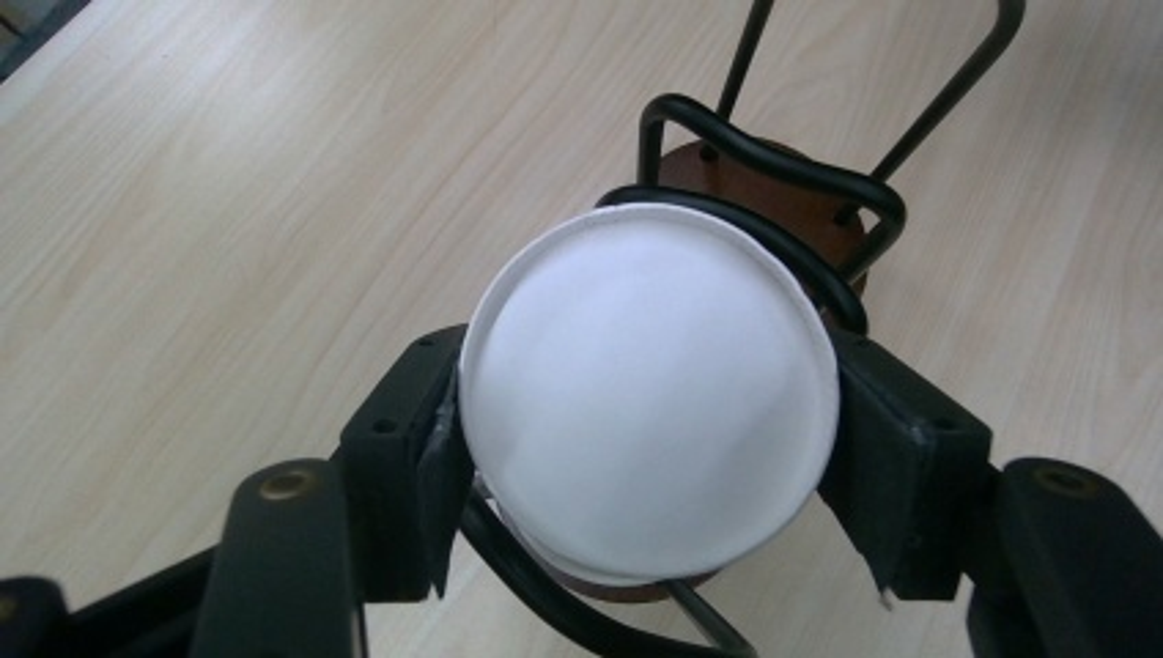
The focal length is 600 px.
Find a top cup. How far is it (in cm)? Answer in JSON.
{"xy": [654, 412], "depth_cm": 8.1}
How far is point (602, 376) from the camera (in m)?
0.082
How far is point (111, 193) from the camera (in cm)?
27.9
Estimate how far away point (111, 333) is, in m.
0.258
